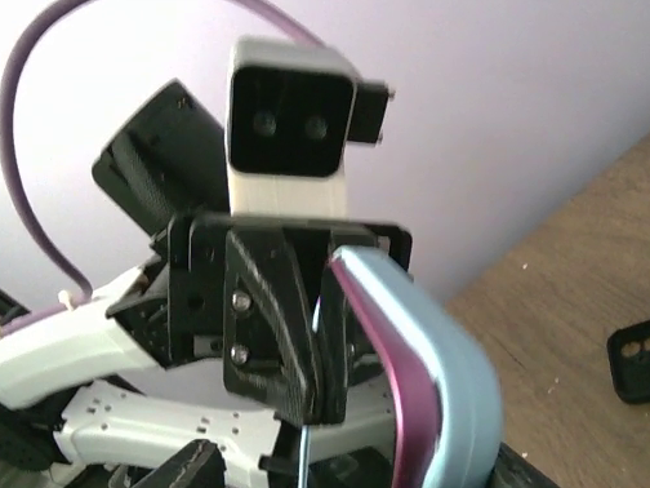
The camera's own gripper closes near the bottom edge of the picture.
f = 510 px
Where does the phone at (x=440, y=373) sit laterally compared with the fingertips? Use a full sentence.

The left/right displacement of the phone at (x=440, y=373) relative to the tool tip is 0.6 in to the right.

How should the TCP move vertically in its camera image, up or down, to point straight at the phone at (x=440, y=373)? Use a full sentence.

To point straight at the phone at (x=440, y=373), the robot's hand shifts in its camera picture up.

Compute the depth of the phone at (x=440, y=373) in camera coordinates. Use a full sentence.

The distance between the lens and the phone at (x=440, y=373) is 3.1 in.

